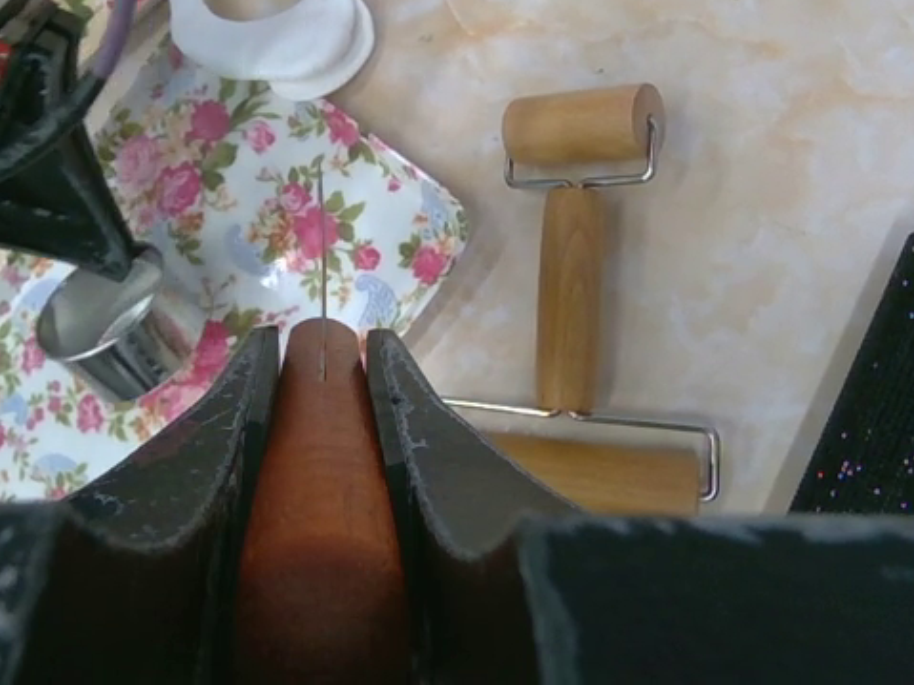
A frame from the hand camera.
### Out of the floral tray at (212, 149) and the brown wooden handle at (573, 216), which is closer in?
the brown wooden handle

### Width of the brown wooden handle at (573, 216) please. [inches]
0.9in

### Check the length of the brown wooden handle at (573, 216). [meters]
0.088m

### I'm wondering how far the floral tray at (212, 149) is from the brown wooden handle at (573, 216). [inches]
7.9in

